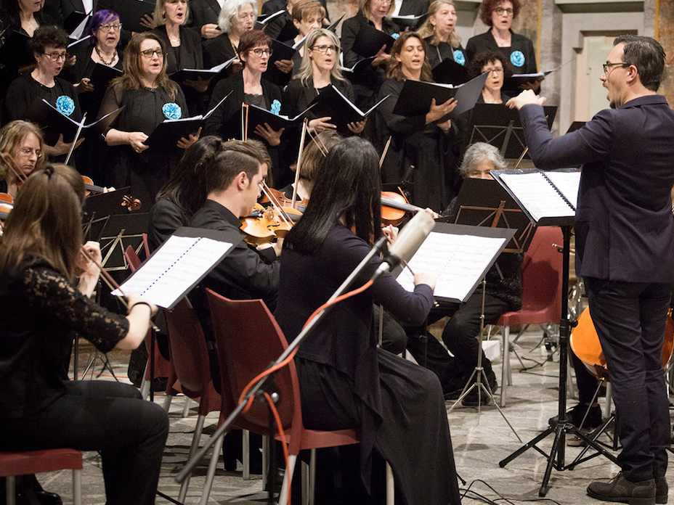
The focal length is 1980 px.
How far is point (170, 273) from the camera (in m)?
5.703
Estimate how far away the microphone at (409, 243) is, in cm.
445.3
